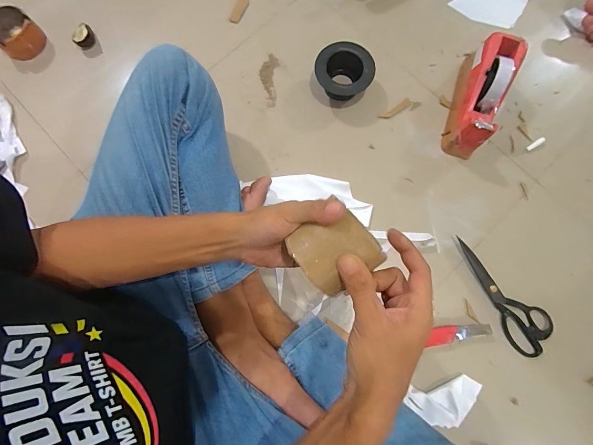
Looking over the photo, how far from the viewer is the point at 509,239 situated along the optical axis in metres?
0.592

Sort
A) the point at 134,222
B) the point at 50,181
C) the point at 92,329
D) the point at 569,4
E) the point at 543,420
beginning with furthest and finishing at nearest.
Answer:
1. the point at 569,4
2. the point at 50,181
3. the point at 543,420
4. the point at 134,222
5. the point at 92,329

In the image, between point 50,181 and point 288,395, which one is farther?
point 50,181

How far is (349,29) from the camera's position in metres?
0.669

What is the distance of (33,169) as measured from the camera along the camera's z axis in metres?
0.610

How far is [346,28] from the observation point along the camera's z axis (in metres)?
0.672

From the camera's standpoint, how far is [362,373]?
0.859 feet

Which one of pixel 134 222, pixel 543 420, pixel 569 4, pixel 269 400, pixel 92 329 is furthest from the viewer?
pixel 569 4

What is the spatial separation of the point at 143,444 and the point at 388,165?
54.9 centimetres

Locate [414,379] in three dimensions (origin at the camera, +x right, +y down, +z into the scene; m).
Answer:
(0.191, 0.255, 0.519)

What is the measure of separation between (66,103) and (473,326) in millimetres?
878

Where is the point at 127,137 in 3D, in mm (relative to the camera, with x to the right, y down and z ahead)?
(-234, -118, 444)

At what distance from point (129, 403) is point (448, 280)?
0.500 m

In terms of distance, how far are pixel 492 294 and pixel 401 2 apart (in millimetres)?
616

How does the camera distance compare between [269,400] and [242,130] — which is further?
[242,130]

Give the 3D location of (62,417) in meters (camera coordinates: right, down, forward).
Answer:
(-0.200, 0.167, 0.273)

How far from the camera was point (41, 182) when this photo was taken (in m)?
0.611

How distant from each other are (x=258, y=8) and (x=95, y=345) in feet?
2.264

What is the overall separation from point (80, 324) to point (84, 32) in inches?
24.58

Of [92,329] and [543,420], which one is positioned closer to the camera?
[92,329]

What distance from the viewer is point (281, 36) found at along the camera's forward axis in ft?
2.174

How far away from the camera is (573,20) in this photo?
2.216 ft

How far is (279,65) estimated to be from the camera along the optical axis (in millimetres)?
653
